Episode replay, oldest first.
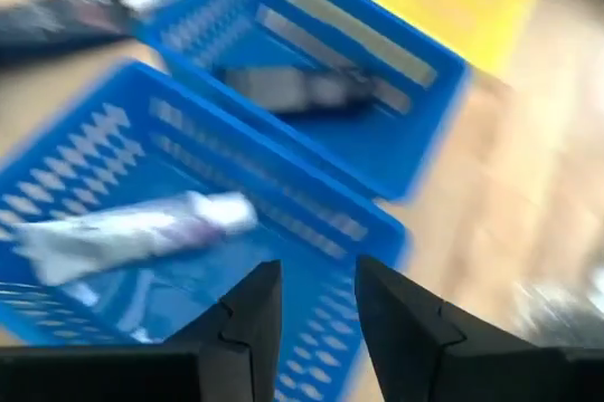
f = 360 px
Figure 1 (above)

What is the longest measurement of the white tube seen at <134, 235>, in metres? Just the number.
0.107
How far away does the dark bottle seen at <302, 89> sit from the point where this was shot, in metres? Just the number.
0.224
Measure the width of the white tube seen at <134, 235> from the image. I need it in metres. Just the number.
0.027
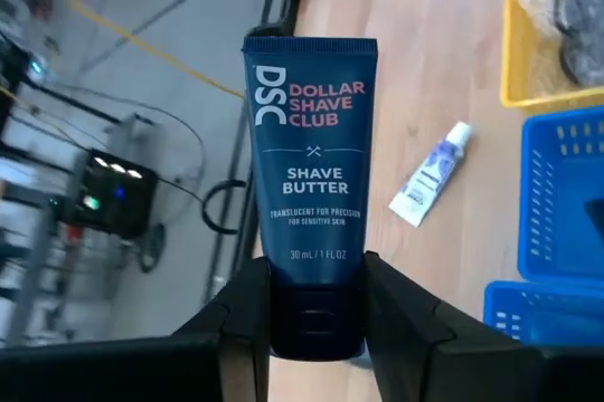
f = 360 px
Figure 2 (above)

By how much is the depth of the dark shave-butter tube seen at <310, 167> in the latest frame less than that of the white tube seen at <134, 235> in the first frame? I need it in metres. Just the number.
0.062
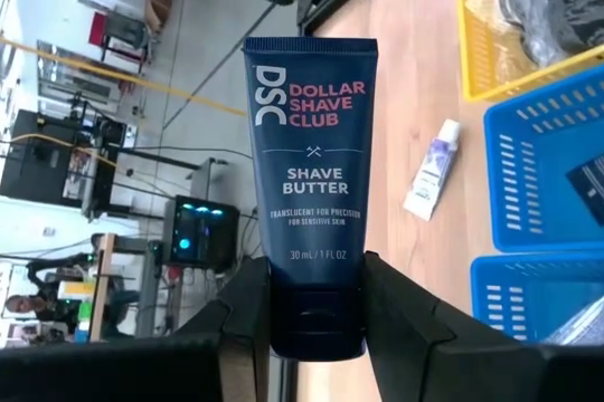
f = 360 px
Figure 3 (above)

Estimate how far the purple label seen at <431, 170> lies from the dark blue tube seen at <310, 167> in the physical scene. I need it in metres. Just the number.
0.295
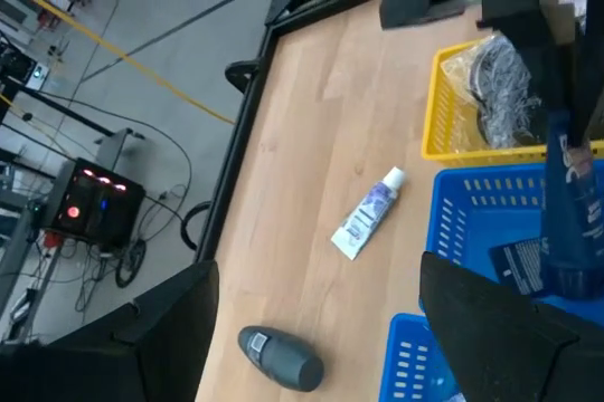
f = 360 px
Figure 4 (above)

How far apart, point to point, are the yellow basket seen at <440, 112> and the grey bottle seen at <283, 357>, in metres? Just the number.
0.261
